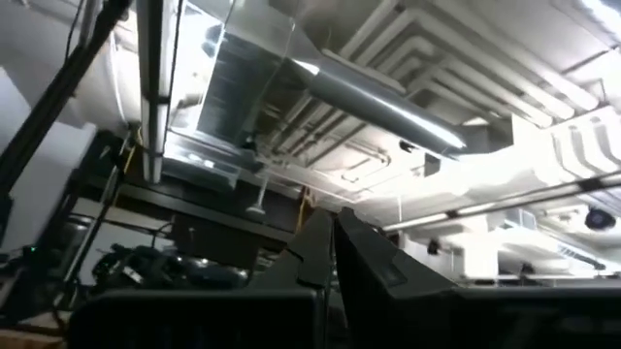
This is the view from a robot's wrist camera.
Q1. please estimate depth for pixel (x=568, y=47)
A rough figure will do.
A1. 217 centimeters

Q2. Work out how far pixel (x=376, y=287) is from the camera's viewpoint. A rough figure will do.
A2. 6 centimeters

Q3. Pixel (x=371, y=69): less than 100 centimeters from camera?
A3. no

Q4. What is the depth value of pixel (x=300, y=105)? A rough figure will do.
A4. 302 centimeters

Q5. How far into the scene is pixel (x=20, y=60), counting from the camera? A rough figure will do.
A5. 300 centimeters

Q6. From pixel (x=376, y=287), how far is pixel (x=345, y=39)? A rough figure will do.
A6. 266 centimeters

